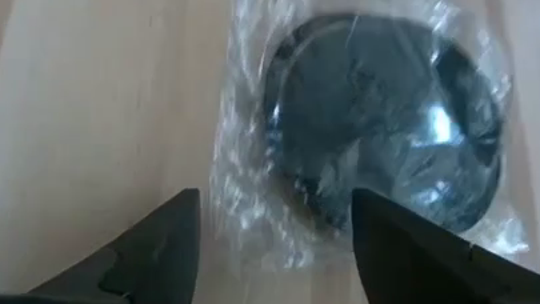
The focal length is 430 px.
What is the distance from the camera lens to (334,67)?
0.132m

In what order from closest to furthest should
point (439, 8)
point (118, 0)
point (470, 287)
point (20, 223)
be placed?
point (470, 287)
point (20, 223)
point (118, 0)
point (439, 8)

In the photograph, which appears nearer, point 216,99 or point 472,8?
point 216,99

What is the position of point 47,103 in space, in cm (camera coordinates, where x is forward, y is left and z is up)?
(10.2, 5.5, 1.2)

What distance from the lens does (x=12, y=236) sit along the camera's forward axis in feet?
0.304

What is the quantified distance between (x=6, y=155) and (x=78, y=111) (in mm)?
19

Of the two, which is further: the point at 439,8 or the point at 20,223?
the point at 439,8

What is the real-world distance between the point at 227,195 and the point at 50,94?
2.07 inches

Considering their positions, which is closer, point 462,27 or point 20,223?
point 20,223

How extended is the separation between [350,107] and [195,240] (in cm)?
6.3

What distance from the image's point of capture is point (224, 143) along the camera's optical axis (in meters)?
0.122

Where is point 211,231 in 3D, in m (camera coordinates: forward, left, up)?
(0.115, 0.016, -0.021)

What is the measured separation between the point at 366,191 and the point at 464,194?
0.053 m

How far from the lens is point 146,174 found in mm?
110

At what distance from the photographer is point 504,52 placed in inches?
7.75

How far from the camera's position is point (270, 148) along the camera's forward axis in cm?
12.2

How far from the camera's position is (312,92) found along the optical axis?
127 mm

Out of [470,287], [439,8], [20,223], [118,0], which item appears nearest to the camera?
[470,287]

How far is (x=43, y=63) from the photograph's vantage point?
0.339 feet

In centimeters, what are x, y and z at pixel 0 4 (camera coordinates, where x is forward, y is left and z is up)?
(10.1, 6.7, 3.7)

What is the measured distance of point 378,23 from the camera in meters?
0.142

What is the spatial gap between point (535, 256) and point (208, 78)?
14.4 centimetres

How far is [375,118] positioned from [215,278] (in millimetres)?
66
